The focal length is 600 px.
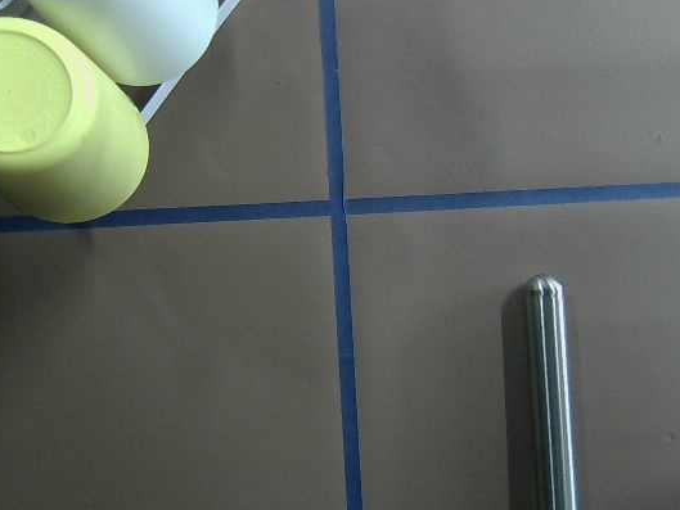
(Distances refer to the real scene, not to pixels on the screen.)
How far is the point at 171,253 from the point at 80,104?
0.161 metres

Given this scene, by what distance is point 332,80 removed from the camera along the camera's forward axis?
37.1cm

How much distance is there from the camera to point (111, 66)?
268mm

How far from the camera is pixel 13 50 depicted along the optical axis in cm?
21.8

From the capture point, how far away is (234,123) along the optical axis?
0.372m

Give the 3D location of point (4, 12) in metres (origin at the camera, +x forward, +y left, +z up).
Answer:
(0.368, 0.201, 0.146)

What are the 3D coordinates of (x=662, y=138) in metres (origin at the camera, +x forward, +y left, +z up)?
(0.370, -0.203, 0.074)

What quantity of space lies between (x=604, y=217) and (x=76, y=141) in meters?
0.302

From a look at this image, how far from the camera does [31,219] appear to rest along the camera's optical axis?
0.373 m

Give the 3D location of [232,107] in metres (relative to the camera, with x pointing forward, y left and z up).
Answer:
(0.372, 0.066, 0.091)

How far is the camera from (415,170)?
372 millimetres

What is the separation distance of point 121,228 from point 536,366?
269mm

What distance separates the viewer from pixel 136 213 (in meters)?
0.373

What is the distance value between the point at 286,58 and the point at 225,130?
58 mm

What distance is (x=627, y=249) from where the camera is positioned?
372mm

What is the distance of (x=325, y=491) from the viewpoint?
0.375 meters

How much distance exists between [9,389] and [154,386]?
0.089m

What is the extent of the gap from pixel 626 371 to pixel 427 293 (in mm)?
137
